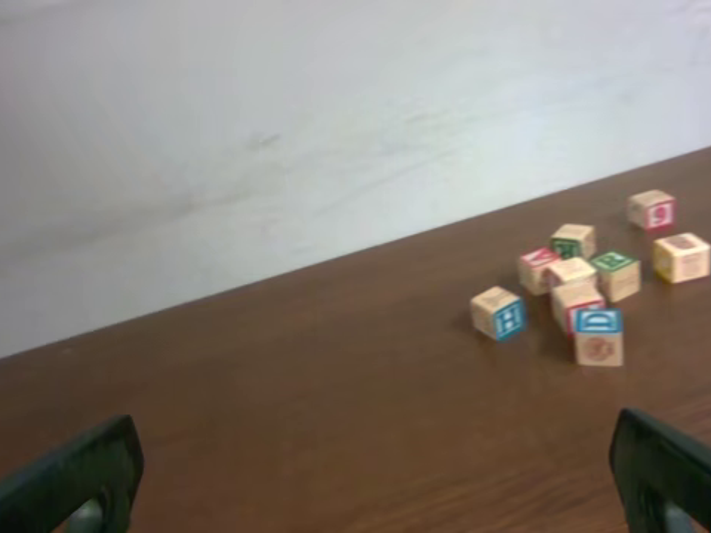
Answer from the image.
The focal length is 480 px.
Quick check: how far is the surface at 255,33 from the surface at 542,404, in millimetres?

Approx. 468 millimetres.

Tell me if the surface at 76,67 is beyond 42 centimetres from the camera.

Yes.

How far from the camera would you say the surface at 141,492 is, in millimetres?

Approx. 364 millimetres.

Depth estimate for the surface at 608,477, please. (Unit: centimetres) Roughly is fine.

Approx. 27 centimetres.

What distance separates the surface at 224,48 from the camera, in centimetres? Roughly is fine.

Approx. 53 centimetres.

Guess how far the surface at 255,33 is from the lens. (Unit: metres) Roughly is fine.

Approx. 0.53 metres.

